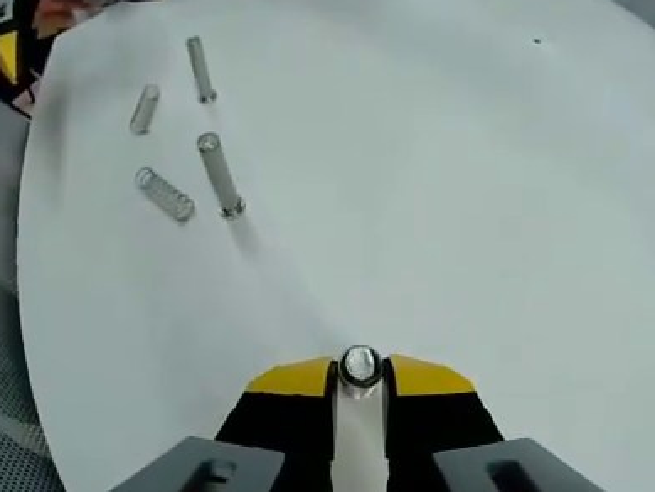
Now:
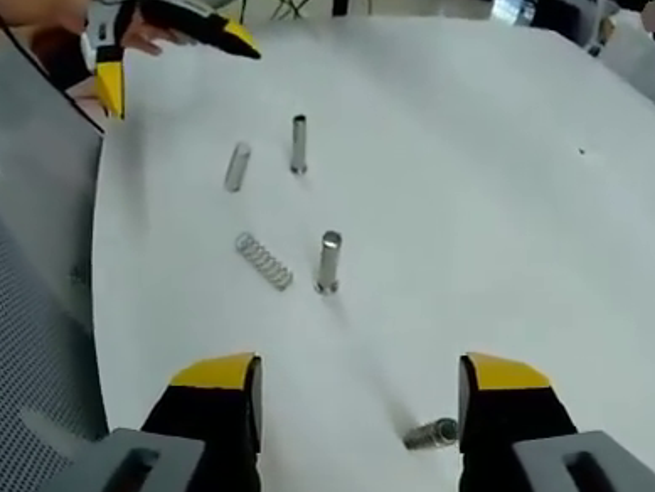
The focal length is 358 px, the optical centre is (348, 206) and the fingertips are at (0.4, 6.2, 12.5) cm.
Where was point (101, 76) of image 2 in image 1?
out of view
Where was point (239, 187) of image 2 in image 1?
[147, 129]
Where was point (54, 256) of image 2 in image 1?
out of view
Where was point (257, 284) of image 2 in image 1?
[159, 219]
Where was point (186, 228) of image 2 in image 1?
[95, 180]
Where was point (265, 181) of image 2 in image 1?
[172, 117]
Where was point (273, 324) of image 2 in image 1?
[178, 259]
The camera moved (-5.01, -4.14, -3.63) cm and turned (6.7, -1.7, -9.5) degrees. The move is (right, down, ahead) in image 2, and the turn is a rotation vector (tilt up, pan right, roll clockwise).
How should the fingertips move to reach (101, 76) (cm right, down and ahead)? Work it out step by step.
Same point in image 1: out of view, so can't triangulate
Depth by eye ~ 20.5 cm
Right of the camera ~ -18.2 cm
Down from the camera ~ -9.5 cm
From the fingertips = (right, down, depth) - fingertips = (-18.2, -9.5, 20.5) - (0.4, 6.2, 12.5) = (-18.6, -15.7, 8.0) cm
Would the fingertips close on that exact spot? no
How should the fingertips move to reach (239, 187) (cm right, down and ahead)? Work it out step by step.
Same point in image 1: (147, 129)
Lens distortion: too large to triangulate
Depth by eye ~ 30.3 cm
Right of the camera ~ -9.5 cm
Down from the camera ~ -1.6 cm
From the fingertips = (right, down, depth) - fingertips = (-9.5, -1.6, 30.3) - (0.4, 6.2, 12.5) = (-9.9, -7.8, 17.8) cm
Would the fingertips close on that exact spot? no
